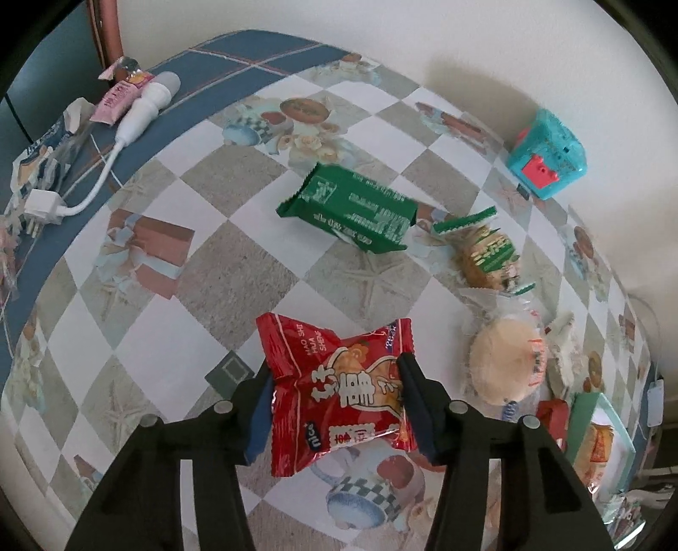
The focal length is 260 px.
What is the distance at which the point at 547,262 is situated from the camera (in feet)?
0.68

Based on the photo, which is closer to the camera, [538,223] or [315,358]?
[315,358]

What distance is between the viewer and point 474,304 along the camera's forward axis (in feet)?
0.53

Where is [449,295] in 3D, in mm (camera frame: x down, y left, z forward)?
(3, -80, 173)

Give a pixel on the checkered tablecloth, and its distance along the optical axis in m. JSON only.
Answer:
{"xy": [140, 347], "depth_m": 0.128}

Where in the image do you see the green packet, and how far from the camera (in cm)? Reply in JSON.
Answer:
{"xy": [351, 203], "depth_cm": 15.2}

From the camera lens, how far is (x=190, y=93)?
20.3cm

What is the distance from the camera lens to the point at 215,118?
0.19m

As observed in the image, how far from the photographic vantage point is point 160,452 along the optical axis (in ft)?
0.17

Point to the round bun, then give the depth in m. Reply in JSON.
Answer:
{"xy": [504, 360], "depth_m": 0.127}

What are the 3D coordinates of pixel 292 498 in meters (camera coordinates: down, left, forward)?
(0.123, 0.027, 0.117)

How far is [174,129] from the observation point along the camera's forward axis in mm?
182

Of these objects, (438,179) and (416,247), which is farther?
(438,179)

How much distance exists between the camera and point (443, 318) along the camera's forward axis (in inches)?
6.58

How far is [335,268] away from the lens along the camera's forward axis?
0.17 meters

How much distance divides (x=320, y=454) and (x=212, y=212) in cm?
16.3

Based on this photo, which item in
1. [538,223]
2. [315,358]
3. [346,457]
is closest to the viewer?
[315,358]

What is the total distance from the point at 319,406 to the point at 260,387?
0.03 meters

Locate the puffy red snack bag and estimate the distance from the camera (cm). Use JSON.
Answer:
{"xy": [339, 389], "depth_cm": 9.7}

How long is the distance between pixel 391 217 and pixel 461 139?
19.3cm

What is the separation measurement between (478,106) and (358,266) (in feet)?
1.03
